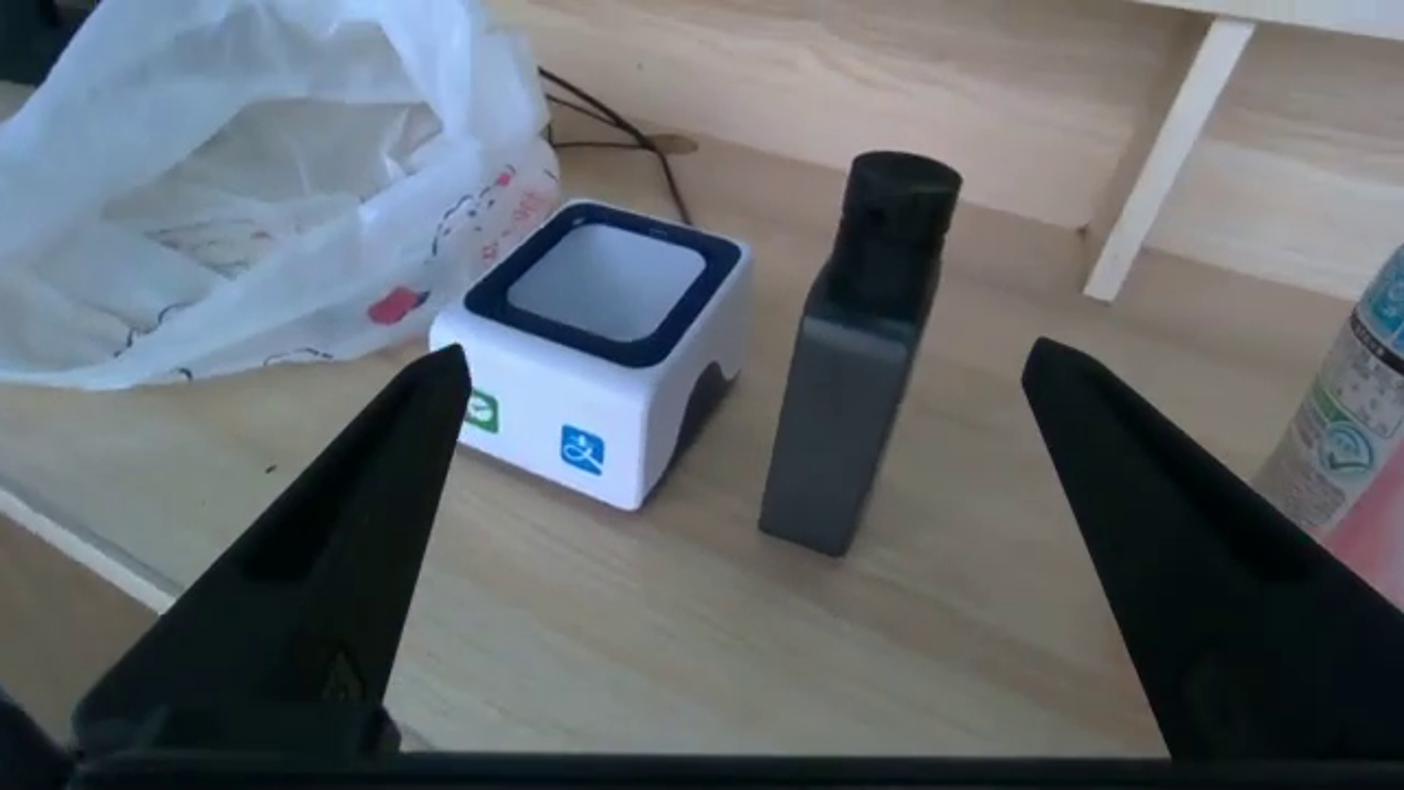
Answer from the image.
Q: If someone pokes the right side of the white scanner from the camera's perspective, does it slide closer or farther with respect to the grey bottle located at x=854, y=360?
A: farther
Q: Suppose you trimmed away the left half of the picture. Would most of the white shopping bag located at x=242, y=187 remain?
A: no
Q: Reading the image from right to left, which do you come to first, the white scanner or the grey bottle located at x=854, y=360?
A: the grey bottle
